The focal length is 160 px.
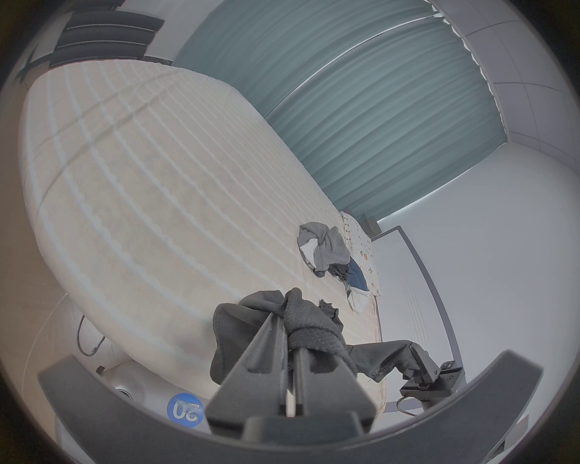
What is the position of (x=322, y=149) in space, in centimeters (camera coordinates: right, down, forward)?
(33.3, -84.9, 147.1)

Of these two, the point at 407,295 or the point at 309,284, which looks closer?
the point at 309,284

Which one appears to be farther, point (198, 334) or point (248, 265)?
point (248, 265)

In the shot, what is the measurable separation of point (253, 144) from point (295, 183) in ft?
1.058

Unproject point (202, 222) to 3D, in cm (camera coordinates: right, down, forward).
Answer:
(-19.5, -2.1, 32.4)

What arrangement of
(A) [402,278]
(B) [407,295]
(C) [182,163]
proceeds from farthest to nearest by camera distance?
(A) [402,278] → (B) [407,295] → (C) [182,163]

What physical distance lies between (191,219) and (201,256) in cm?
8.6

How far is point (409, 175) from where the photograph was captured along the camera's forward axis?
54.52 inches

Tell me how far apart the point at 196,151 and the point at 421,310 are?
1.365 meters

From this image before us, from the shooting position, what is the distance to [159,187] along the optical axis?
0.872 feet

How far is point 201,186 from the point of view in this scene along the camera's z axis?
36.0 cm

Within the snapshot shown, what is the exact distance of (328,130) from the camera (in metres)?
1.351

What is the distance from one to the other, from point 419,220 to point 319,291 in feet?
4.616

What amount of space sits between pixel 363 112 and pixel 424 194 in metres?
1.126

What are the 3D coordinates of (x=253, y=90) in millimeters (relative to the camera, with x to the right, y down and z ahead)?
(-374, -1457, 1245)

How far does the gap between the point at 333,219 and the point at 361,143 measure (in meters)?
0.890

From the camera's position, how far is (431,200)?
1.308 metres

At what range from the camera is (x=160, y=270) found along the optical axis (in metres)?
0.215

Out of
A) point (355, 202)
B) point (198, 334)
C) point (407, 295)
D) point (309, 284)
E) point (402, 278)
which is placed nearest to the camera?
point (198, 334)

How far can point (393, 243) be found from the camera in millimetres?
1292

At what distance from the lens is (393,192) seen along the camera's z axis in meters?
1.543

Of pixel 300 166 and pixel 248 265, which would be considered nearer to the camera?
pixel 248 265

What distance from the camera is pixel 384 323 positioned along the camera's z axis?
84.6 centimetres
